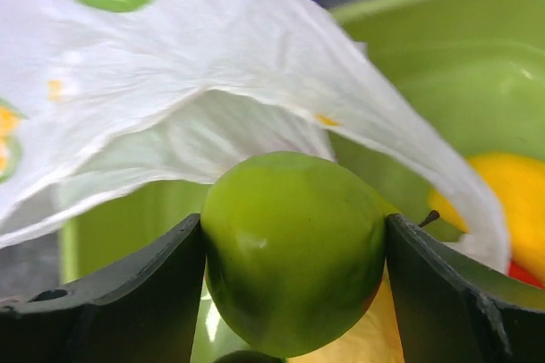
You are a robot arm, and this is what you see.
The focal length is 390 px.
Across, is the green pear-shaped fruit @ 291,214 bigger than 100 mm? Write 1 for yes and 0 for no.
0

